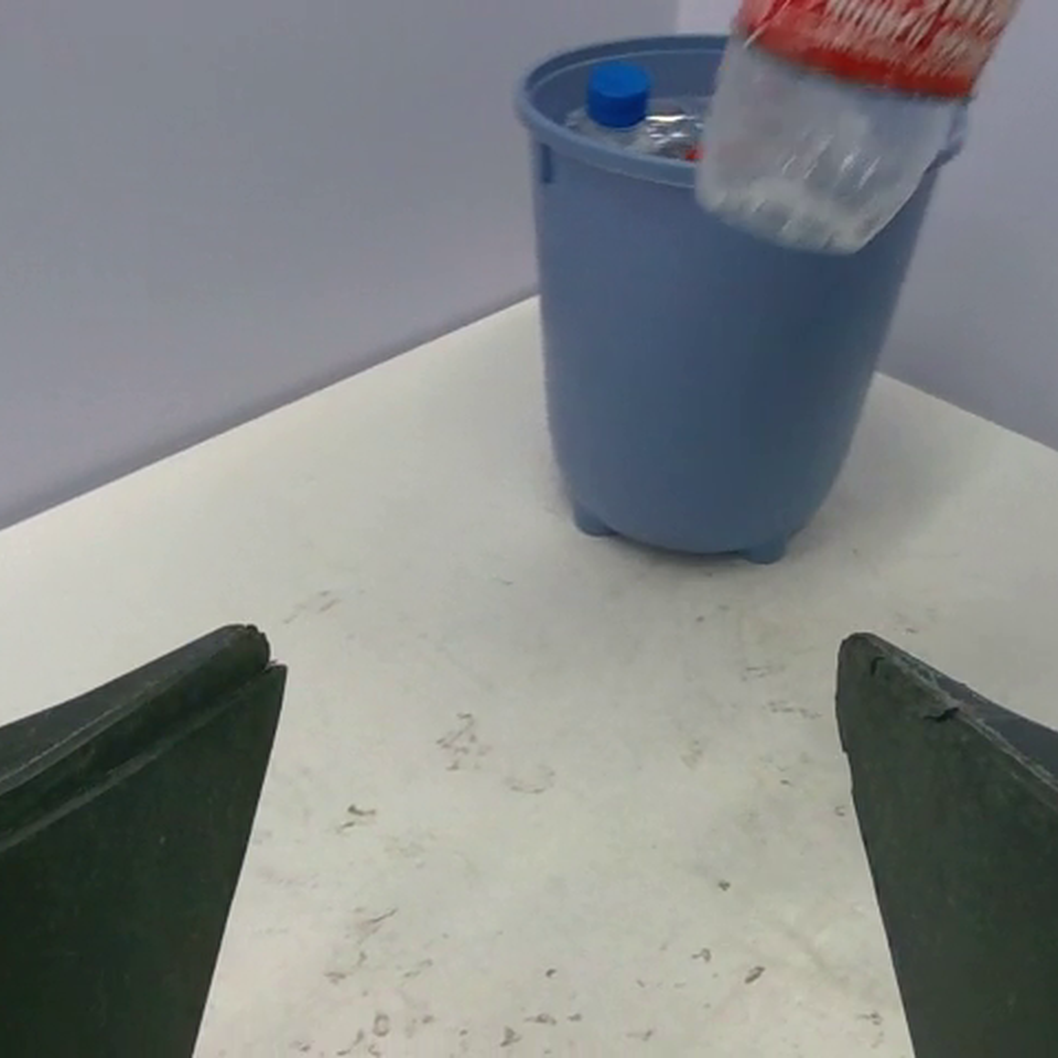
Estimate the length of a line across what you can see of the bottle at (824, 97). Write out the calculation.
Physical size ≈ 6.3 cm
Edges: (724, 64), (948, 138)
Size in the image = √((948 - 724)² + (138 - 64)²) = 236 px
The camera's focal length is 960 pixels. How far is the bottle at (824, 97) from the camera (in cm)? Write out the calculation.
Depth = focal length · physical size / size in the image = 960 · 6.3 / 236 = 25.6 cm
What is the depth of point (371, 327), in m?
0.798
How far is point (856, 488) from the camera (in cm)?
70.7
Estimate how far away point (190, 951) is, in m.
0.118
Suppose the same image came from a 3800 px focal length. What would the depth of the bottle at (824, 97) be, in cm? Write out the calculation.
Depth = focal length · physical size / size in the image = 3800 · 6.3 / 236 = 101.4 cm
